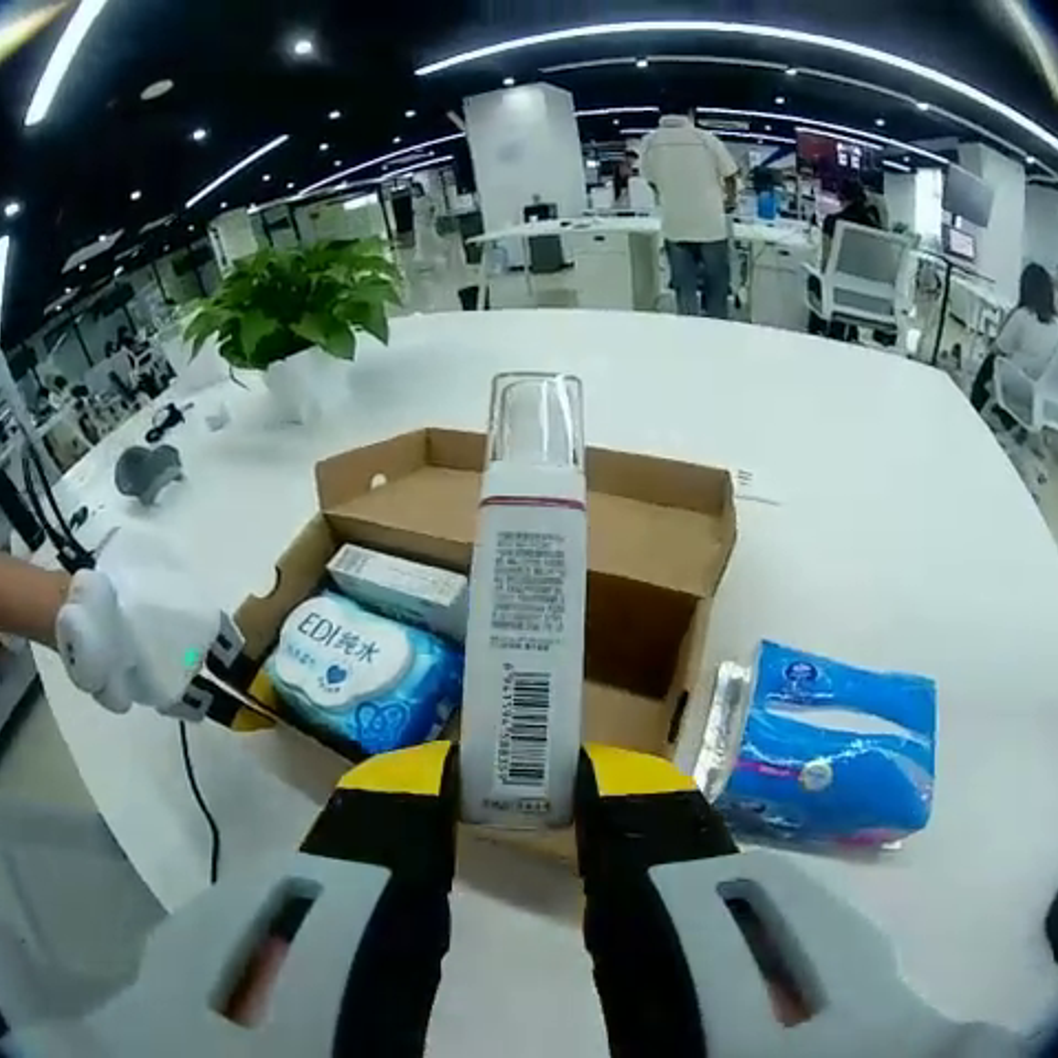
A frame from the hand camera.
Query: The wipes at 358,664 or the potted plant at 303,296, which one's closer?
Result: The wipes, I think.
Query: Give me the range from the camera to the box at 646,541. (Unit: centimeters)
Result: Its depth is about 30.4 centimeters.
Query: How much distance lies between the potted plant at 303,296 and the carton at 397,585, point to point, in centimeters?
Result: Just about 52.8 centimeters.
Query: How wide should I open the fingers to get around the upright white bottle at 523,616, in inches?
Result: 1.0 inches wide.
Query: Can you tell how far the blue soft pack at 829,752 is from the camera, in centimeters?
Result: It's roughly 17.6 centimeters from the lens.
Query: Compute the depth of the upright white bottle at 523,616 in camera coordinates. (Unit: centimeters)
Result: 10.3 centimeters.
